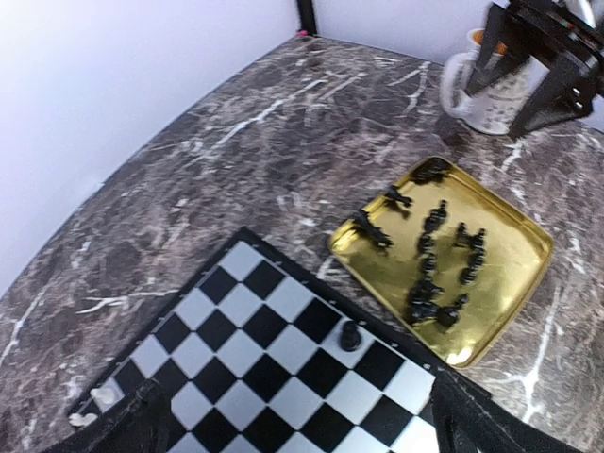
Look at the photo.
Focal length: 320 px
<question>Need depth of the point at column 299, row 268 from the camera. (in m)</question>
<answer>0.290 meters.</answer>
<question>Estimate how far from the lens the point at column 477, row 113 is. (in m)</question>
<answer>Somewhere near 0.346 meters.</answer>
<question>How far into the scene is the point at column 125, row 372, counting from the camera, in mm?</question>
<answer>Roughly 258 millimeters.</answer>
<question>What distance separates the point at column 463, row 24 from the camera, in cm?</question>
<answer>I'd say 44.2 centimeters.</answer>
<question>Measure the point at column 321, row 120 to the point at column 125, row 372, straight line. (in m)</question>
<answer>They're about 0.386 meters apart.</answer>
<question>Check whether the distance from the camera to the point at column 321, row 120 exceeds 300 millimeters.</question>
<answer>Yes.</answer>
